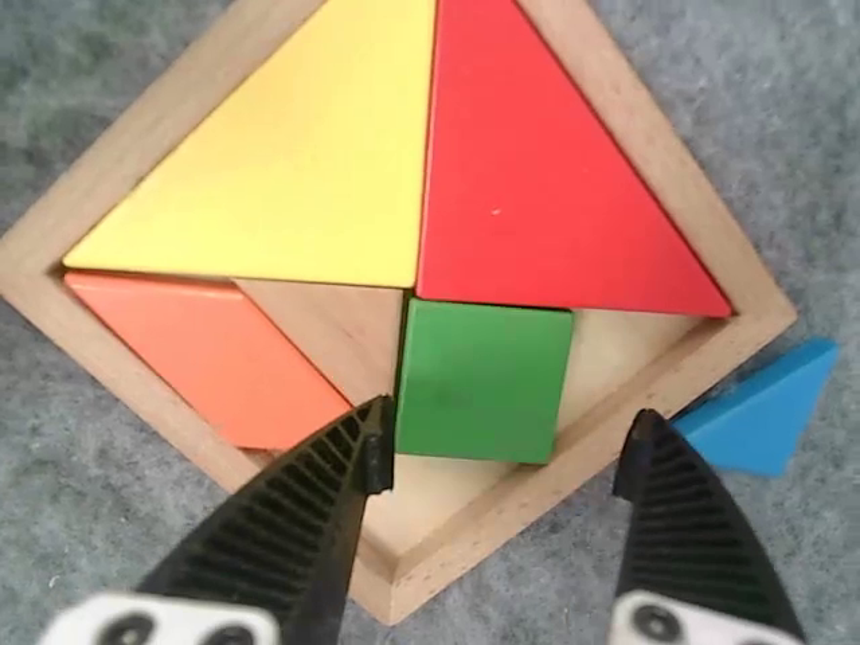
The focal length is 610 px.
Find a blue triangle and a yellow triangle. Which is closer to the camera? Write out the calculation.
Blue triangle: pixel (759, 410), depth ≈ 13.9 cm
Yellow triangle: pixel (297, 161), depth ≈ 11.7 cm
Depths: 11.7 < 13.9
Closer: yellow triangle
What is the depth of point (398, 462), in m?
0.15
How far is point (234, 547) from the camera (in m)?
0.08
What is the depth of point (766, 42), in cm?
12.8
